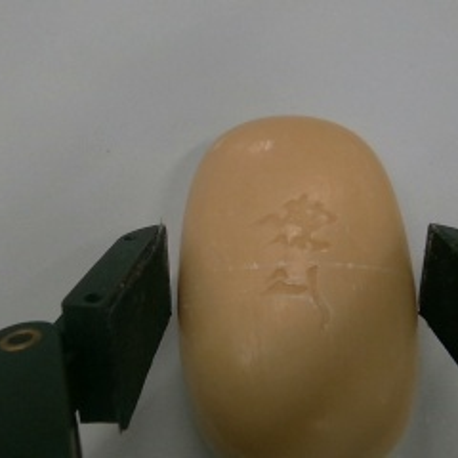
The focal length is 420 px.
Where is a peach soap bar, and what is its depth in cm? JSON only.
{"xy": [298, 313], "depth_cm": 7.8}
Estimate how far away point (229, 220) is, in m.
0.09
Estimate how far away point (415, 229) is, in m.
0.13
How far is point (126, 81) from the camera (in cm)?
14.4
